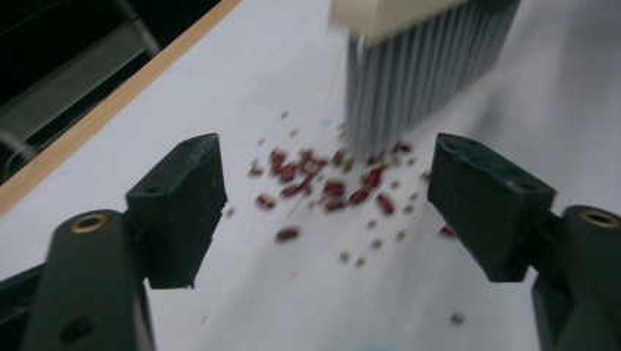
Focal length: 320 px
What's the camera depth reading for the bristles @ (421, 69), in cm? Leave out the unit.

21.1

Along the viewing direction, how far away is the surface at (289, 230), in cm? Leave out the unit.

22.4

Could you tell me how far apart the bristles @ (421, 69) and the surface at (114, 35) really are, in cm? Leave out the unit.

177.1

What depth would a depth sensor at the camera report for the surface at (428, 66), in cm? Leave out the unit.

21.6

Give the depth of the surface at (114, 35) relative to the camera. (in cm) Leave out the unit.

152.5

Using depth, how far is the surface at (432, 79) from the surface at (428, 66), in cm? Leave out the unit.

1.5

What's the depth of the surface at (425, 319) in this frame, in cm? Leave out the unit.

16.9

